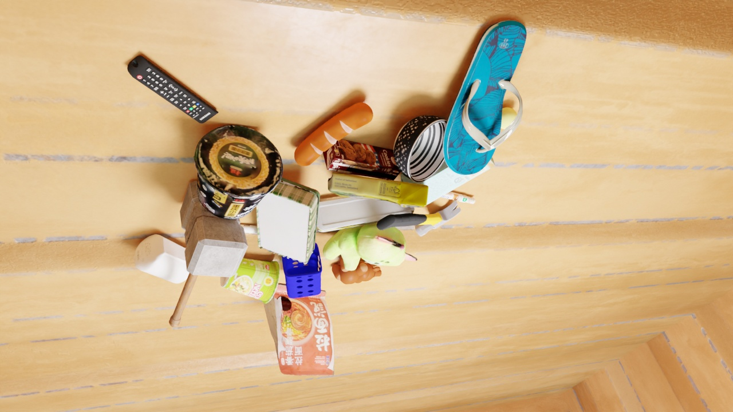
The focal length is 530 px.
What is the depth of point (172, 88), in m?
0.76
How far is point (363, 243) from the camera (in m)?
1.07
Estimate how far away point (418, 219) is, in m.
1.06
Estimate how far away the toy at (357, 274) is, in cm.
131.0
